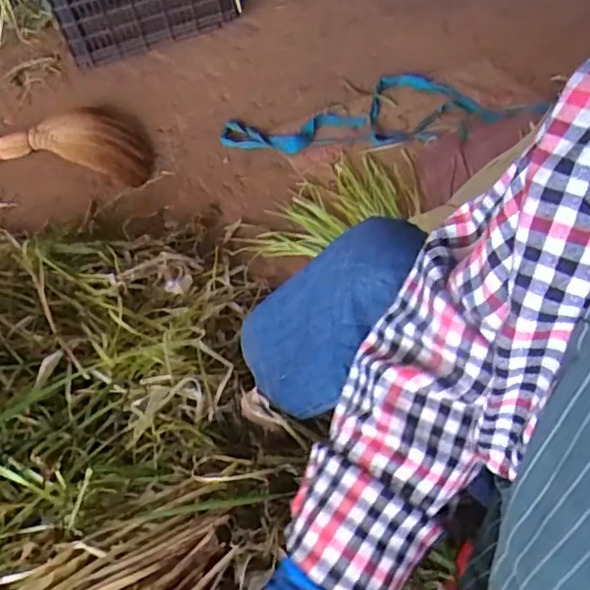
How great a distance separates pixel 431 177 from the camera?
112.7 centimetres

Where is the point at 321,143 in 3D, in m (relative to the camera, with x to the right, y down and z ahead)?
(0.057, -0.328, 1.260)

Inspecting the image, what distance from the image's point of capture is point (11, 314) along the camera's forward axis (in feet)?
2.864

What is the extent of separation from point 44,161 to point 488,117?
97.5 centimetres

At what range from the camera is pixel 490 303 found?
1.060 ft

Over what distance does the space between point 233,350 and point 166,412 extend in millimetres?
174

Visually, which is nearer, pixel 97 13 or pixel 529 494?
pixel 529 494

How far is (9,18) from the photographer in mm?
1619

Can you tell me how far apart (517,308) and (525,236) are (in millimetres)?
38

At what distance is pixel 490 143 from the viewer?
114.5 centimetres

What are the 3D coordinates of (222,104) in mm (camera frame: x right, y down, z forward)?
(-174, -460, 1403)

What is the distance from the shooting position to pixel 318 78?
4.639ft

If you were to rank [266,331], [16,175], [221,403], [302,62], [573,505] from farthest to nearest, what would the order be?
[302,62], [16,175], [221,403], [266,331], [573,505]

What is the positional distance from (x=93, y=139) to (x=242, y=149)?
33.8 centimetres

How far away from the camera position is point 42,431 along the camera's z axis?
75.6 cm

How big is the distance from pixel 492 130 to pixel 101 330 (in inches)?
33.55

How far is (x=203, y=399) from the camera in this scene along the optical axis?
32.53 inches

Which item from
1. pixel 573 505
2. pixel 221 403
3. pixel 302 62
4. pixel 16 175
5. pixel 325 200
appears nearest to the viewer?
pixel 573 505

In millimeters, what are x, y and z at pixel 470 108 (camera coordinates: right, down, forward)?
(378, -401, 1252)

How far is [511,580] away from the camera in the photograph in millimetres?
323

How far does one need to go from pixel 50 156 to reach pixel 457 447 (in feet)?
3.958

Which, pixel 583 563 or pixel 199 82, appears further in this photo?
pixel 199 82

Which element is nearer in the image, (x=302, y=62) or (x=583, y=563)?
(x=583, y=563)
